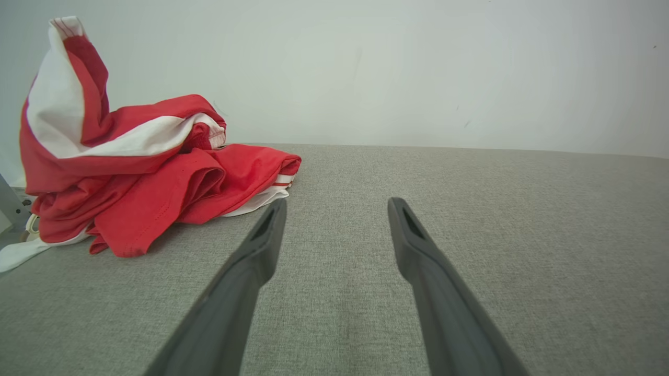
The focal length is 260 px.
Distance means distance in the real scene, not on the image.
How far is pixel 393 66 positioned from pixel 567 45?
1.158ft

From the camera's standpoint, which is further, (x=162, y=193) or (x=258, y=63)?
(x=258, y=63)

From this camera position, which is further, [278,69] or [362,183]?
[278,69]

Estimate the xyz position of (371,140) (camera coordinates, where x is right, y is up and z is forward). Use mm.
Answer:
(93, 96, 594)

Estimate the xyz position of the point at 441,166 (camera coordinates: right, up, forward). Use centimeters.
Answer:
(15.0, 2.0, 34.3)

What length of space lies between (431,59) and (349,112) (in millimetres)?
196

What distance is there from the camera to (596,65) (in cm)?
49.4

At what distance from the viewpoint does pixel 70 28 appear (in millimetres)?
196

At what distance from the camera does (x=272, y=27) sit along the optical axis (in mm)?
488

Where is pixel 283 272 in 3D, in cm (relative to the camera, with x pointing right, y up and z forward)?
(-3.8, -7.3, 20.1)

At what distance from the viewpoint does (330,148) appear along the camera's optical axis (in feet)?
1.354

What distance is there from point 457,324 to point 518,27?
2.054 ft

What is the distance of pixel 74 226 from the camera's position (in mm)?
219

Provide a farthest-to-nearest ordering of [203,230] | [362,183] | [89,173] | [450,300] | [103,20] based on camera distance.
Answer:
[103,20]
[362,183]
[203,230]
[89,173]
[450,300]

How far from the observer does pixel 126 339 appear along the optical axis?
0.161m

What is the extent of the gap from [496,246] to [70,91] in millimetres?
371

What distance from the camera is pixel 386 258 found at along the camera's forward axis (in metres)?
0.209

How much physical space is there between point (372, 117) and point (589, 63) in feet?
1.534

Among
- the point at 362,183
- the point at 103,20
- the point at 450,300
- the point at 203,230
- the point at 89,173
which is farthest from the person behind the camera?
the point at 103,20

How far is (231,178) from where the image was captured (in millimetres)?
245

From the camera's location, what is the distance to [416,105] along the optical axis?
55.3cm

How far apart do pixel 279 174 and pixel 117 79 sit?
0.538 meters

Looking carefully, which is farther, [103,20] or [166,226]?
[103,20]
